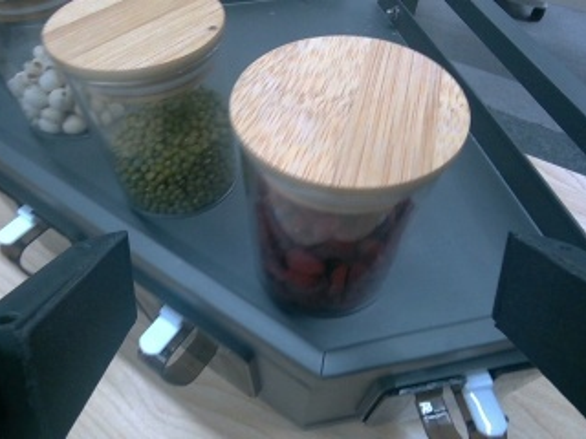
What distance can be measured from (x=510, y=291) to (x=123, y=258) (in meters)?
0.088

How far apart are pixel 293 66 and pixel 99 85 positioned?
66mm

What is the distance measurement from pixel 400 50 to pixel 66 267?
4.76 inches

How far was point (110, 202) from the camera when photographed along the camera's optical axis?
19.7cm

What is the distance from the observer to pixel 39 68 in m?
0.191

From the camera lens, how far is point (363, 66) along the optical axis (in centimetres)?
13.1

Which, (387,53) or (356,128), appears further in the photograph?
(387,53)

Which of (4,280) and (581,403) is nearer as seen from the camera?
(581,403)

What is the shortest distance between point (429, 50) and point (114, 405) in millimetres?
304

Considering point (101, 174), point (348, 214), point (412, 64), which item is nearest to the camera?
point (348, 214)

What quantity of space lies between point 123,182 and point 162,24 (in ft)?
0.235

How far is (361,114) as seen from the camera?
0.385 feet

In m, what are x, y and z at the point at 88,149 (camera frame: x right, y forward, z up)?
(-0.115, 0.219, 0.040)

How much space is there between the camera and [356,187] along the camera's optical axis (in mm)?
101

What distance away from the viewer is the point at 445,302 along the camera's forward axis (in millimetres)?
169

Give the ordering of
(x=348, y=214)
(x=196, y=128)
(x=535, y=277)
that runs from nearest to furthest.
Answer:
1. (x=535, y=277)
2. (x=348, y=214)
3. (x=196, y=128)

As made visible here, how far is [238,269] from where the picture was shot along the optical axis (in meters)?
0.176

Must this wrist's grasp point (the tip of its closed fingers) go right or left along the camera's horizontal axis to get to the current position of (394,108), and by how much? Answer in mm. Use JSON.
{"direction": "right", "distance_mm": 25}

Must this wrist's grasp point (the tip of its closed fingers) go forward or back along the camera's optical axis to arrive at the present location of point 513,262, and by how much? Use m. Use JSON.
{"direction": "back", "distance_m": 0.022}

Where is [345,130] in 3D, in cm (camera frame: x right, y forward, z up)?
(1.5, 11.3, 2.5)

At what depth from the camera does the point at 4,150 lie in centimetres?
19.1

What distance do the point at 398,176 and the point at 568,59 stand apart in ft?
6.144

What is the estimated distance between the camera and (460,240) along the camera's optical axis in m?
0.186

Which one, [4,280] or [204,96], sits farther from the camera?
[4,280]

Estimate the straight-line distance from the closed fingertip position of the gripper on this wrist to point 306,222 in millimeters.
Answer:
9

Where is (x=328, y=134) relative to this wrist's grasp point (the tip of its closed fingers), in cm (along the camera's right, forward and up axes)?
(0.5, 0.0, 3.3)

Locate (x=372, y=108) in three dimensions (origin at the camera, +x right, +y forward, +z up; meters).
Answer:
(0.024, 0.119, 0.033)
